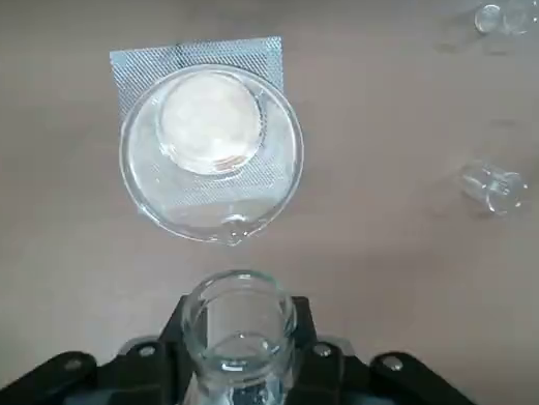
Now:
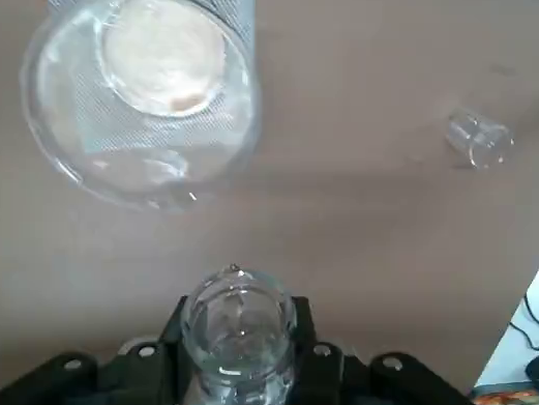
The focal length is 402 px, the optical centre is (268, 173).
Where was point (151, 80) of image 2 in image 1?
[198, 145]
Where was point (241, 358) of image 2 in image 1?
moved
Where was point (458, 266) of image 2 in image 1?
[494, 319]
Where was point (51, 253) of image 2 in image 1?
[93, 320]
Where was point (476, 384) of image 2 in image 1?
out of view
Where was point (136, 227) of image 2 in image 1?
[174, 290]
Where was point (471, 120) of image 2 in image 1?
[483, 171]
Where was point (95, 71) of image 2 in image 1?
[152, 141]
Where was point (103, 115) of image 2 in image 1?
[157, 177]
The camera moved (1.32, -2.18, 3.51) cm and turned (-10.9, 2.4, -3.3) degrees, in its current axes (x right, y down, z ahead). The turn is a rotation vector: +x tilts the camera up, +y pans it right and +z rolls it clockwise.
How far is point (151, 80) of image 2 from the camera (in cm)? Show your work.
Same point in image 1: (198, 145)
Lens distortion: small
With the camera's turn undone = (198, 145) rotated by (10.9, -2.4, 3.3) degrees = (182, 61)
Shift in x = 182 − 151 = 31 px
Pixels from centre = 182 − 268 = -86 px
Depth = (focal length × move right − pixels from centre × move ahead) / shift = (402 × 1.32 − (-86) × 3.51) / 31 = (530.64 − (-301.86)) / 31 = 832.5 / 31 = 26.9 cm
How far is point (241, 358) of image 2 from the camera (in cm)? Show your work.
Same point in image 1: it moved, so can't triangulate
Estimated depth ≈ 12.8 cm
